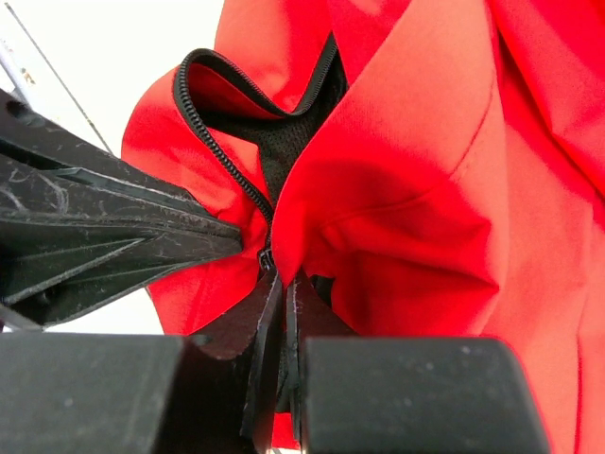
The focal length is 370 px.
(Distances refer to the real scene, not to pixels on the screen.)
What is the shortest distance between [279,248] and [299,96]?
11.2 centimetres

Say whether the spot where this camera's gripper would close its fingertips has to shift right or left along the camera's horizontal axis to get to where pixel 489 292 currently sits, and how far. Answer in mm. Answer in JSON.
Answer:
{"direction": "right", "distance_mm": 77}

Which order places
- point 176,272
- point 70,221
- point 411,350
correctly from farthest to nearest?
point 176,272
point 70,221
point 411,350

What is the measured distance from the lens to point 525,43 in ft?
0.742

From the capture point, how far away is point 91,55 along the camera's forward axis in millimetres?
363

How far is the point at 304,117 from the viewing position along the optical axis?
19.6cm

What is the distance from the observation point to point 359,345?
0.108 feet

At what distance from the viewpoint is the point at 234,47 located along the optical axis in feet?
0.674

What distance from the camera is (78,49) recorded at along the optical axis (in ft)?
1.208

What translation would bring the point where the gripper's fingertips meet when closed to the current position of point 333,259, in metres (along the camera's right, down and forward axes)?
(0.019, -0.005, 0.006)

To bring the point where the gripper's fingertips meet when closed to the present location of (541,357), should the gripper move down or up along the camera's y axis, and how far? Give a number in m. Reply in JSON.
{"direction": "down", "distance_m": 0.048}

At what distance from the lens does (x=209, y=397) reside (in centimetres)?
4.3

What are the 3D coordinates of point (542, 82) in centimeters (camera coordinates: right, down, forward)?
(14.6, -9.2, 22.4)

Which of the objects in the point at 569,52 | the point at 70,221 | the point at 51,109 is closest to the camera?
the point at 70,221

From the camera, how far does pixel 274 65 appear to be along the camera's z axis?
202 mm

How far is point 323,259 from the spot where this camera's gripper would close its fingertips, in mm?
16

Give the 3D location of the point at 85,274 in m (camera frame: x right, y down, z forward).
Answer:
(-0.083, 0.016, 0.140)

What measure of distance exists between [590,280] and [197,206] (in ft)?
0.691

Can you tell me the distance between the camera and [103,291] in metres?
0.142

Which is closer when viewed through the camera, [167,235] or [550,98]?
[167,235]

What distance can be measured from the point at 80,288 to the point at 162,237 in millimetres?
42

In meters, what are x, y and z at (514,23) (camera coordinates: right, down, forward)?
(0.132, -0.130, 0.227)

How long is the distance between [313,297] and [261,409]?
0.146ft

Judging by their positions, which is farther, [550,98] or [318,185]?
[550,98]

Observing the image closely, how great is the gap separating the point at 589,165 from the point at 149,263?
0.785 feet

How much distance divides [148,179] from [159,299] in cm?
6.2

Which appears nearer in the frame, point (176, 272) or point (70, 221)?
point (70, 221)
